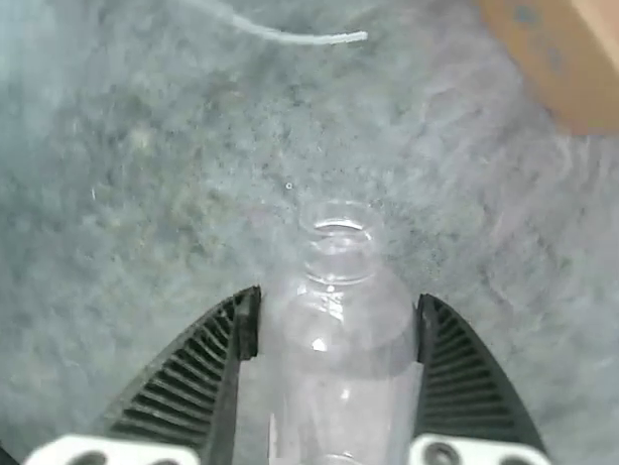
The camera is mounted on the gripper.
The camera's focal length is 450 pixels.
Q1. Measure how far the surface at (230, 130) and the surface at (90, 31) are from each other. [millimetres] Reply in plain English.
A1. Looks like 70 millimeters.

Q2. Measure the surface at (217, 187) to the surface at (467, 338), straight line. [millimetres] Reply in plain English.
A2. About 136 millimeters.

Q3. how far apart the surface at (105, 189) and the surface at (289, 188)
[millimetres] Reply in plain English.
A3. Roughly 81 millimeters.

Q4. Can you tell how far the surface at (484, 175) is from the camera? [millimetres] Reply in plain English.
A4. The camera is 218 millimeters from the surface at (484, 175).

Q5. Is the surface at (217, 187) more distant from the camera than 510 millimeters? Yes or no?
A5. no

Q6. Is the surface at (289, 188) nearer to the point the photo was taken from than the surface at (467, 338)? Yes or no?
A6. no

